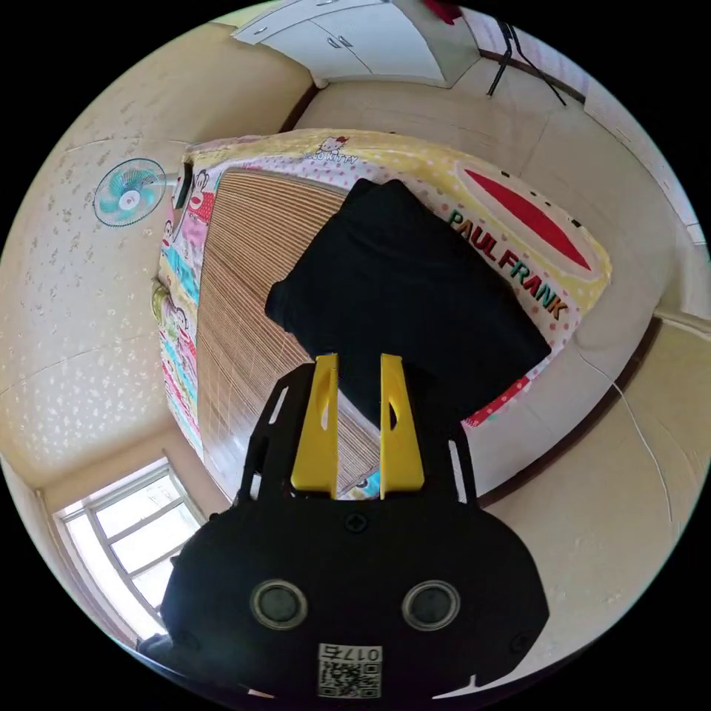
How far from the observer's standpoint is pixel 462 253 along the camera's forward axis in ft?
0.65

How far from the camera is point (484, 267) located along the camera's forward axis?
196mm

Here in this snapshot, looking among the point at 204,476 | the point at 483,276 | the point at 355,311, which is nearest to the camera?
the point at 483,276

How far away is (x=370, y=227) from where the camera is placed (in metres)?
0.23

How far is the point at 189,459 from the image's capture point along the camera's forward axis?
1.58 m

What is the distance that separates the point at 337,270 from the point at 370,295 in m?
0.06

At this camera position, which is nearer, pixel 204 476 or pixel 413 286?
pixel 413 286

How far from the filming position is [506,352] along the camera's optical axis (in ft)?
0.65

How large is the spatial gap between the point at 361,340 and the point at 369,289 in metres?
0.07

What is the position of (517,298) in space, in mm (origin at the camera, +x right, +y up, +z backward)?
(193, 76, -193)

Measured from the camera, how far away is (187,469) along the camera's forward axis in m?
1.51

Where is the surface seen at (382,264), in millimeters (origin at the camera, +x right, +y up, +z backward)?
(35, 122, -239)

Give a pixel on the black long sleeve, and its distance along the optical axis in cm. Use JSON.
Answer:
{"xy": [404, 304], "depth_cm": 24.1}

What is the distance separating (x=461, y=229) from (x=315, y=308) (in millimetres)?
232

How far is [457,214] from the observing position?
0.20 metres

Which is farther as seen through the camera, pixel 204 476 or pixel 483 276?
pixel 204 476

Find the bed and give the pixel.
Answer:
[518,222]

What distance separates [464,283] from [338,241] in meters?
0.18

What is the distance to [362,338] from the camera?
10.94 inches
